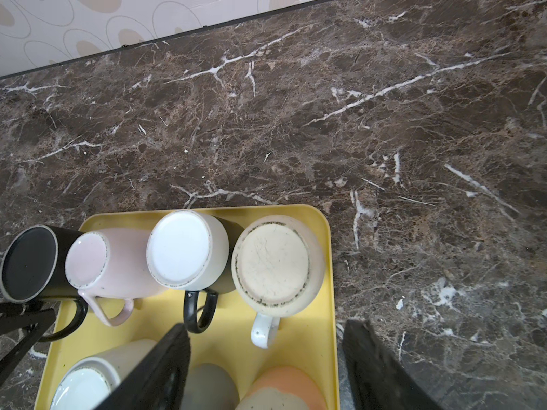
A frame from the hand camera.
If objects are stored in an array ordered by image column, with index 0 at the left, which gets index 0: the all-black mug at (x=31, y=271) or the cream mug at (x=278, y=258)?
the all-black mug
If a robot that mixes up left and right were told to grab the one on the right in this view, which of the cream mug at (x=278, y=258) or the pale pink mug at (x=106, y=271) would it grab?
the pale pink mug
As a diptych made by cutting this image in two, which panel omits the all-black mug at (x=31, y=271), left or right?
right
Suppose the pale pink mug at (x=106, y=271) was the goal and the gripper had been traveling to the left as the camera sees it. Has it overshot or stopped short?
stopped short
